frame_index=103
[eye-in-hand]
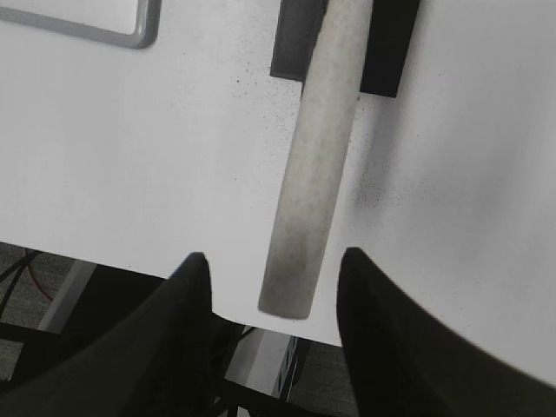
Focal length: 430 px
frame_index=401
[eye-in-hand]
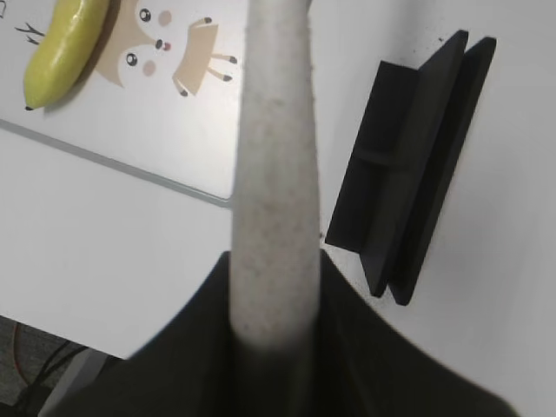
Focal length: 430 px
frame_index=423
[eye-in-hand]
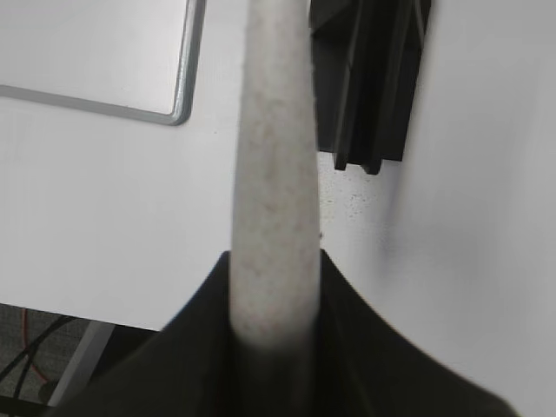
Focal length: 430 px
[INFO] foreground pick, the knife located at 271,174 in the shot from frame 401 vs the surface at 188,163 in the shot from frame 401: knife located at 271,174 in the shot from frame 401
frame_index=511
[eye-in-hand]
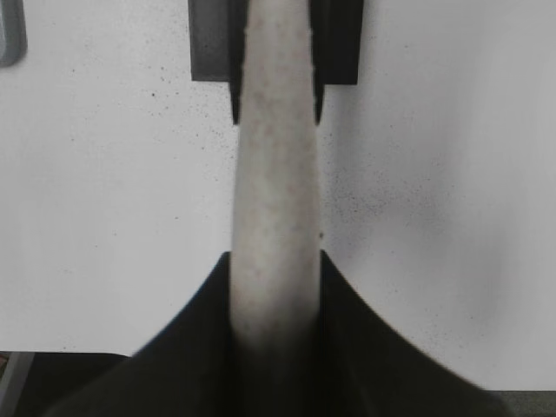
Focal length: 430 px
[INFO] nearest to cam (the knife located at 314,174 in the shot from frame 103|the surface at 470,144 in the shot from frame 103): knife located at 314,174 in the shot from frame 103
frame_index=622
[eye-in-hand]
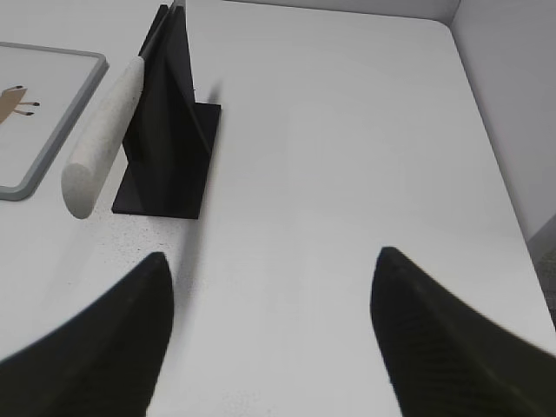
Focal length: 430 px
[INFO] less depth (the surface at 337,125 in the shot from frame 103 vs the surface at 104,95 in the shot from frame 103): surface at 337,125 in the shot from frame 103
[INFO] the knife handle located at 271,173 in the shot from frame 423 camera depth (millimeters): 82
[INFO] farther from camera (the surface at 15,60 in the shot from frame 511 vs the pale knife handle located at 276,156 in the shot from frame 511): surface at 15,60 in the shot from frame 511
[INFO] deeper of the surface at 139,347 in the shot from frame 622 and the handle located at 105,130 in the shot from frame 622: handle located at 105,130 in the shot from frame 622
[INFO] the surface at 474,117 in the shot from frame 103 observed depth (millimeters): 261
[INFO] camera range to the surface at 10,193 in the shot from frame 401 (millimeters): 393
